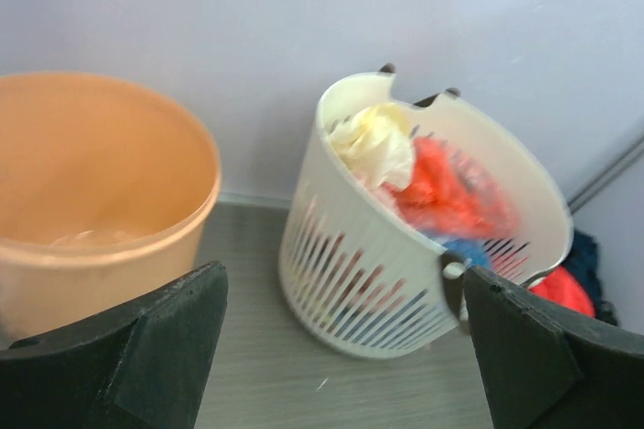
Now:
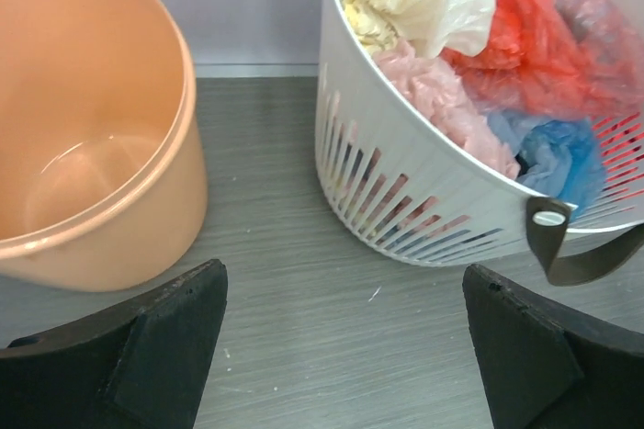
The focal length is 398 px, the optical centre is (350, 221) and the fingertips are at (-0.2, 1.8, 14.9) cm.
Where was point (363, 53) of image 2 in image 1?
[338, 166]
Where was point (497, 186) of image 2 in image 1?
[419, 248]
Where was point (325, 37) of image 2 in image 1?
[307, 162]
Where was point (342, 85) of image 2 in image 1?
[319, 191]
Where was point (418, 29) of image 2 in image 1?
[367, 170]
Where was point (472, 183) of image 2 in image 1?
[405, 248]
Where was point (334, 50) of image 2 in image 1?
[314, 169]
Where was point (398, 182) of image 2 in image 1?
[354, 258]
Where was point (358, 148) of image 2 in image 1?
[326, 236]
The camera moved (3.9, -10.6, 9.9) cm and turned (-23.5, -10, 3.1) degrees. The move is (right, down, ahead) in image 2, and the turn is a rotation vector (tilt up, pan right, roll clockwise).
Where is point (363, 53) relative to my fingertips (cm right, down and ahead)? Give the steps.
In image 1: (338, 166)
Lens distortion: small
Corrected for the turn = (338, 166) rotated by (23.5, 10, -3.1) degrees = (404, -25)
Parallax in y = -25 - 53 = -78 px
Pixels from centre = -25 - 221 = -246 px
Depth = (focal length * move down - pixels from centre * move ahead) / parallax = (398 * (-10.6) - (-246) * 9.9) / (-78) = (-4218.8 - (-2435.4)) / (-78) = -1783.4 / (-78) = 22.9 cm
Right of the camera = (x - centre x) * depth / focal length = (363 - 350) * 22.9 / 398 = 0.7 cm
Down from the camera = (y - centre y) * depth / focal length = (53 - 221) * 22.9 / 398 = -9.7 cm
From the fingertips = (right, down, depth) - fingertips = (0.7, -9.7, 22.9) - (-0.2, 1.8, 14.9) = (0.9, -11.5, 8.0) cm
Between the fingers? no
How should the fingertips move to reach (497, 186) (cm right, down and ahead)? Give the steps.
In image 1: (419, 248)
Lens distortion: small
Corrected for the turn = (419, 248) rotated by (23.5, 10, -3.1) degrees = (498, 69)
Parallax in y = 69 - 186 = -117 px
Pixels from centre = 69 - 221 = -152 px
Depth = (focal length * move down - pixels from centre * move ahead) / parallax = (398 * (-10.6) - (-152) * 9.9) / (-117) = (-4218.8 - (-1504.8)) / (-117) = -2714 / (-117) = 23.2 cm
Right of the camera = (x - centre x) * depth / focal length = (497 - 350) * 23.2 / 398 = 8.6 cm
Down from the camera = (y - centre y) * depth / focal length = (186 - 221) * 23.2 / 398 = -2.0 cm
From the fingertips = (right, down, depth) - fingertips = (8.6, -2.0, 23.2) - (-0.2, 1.8, 14.9) = (8.8, -3.8, 8.3) cm
Between the fingers? no
